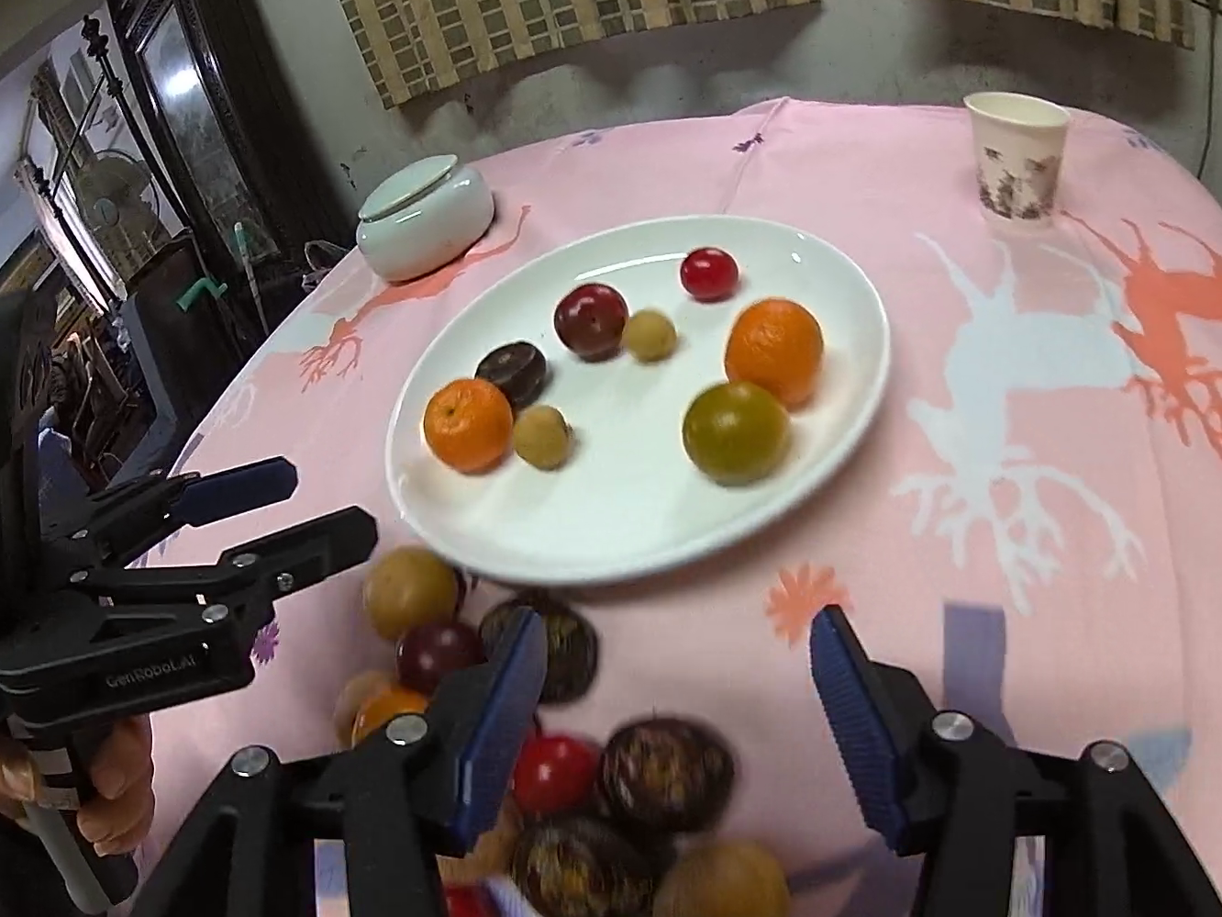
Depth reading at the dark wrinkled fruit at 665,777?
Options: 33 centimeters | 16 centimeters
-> 16 centimeters
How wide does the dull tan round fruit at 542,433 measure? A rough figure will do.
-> 3 centimeters
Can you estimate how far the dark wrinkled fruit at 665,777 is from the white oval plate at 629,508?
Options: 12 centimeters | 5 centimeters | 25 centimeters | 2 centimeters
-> 12 centimeters
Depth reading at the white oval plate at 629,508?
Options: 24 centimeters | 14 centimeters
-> 24 centimeters
